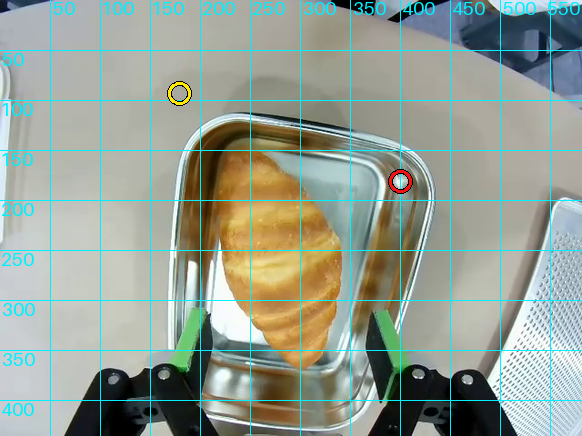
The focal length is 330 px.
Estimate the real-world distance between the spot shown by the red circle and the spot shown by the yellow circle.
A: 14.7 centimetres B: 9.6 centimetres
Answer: A
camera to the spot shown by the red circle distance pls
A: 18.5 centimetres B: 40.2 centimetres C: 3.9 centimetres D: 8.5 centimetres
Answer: A
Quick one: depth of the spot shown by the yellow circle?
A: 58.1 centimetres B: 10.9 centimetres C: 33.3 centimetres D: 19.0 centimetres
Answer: D
